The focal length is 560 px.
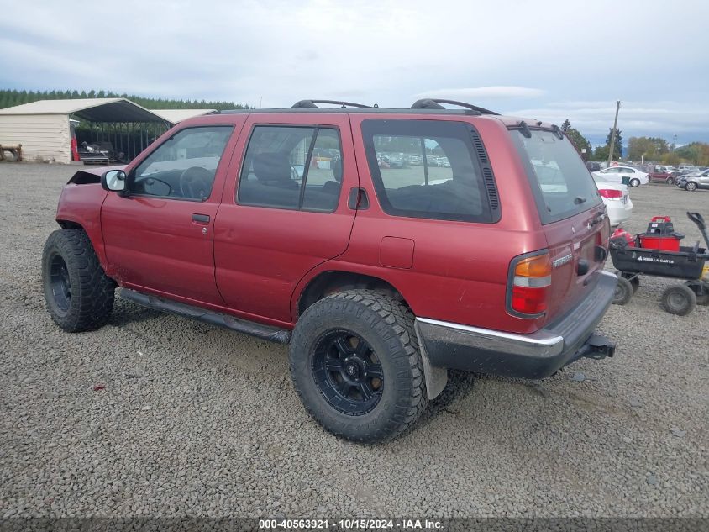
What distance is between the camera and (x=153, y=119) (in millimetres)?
32540

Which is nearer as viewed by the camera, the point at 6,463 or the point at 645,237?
the point at 6,463

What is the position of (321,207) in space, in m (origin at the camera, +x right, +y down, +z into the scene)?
(-0.20, -0.35, 3.35)

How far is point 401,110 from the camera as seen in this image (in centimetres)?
331

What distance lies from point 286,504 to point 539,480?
135 centimetres

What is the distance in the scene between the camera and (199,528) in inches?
100

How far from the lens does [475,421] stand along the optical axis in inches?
140

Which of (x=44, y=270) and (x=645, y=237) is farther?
(x=645, y=237)

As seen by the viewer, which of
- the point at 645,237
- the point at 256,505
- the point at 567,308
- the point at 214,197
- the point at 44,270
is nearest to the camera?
the point at 256,505

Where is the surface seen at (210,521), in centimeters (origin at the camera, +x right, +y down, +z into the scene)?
(-67, 119, 258)

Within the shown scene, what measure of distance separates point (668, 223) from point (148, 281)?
5738 millimetres

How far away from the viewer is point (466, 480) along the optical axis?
2.96m

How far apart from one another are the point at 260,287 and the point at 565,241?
188cm

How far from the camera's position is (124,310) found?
5.36 metres

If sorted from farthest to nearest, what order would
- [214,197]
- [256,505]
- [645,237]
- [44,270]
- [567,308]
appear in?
[645,237], [44,270], [214,197], [567,308], [256,505]

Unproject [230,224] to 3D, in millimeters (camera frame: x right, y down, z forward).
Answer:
(-816, -271, 3661)

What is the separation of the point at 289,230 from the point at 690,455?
2.71 meters

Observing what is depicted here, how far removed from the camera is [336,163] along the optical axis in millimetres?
3356

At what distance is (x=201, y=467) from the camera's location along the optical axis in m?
2.97

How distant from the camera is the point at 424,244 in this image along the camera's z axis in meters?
2.93

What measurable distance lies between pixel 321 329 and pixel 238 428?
2.68ft

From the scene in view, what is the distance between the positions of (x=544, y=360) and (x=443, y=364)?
0.53 metres

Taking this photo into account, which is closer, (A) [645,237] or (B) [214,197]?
(B) [214,197]
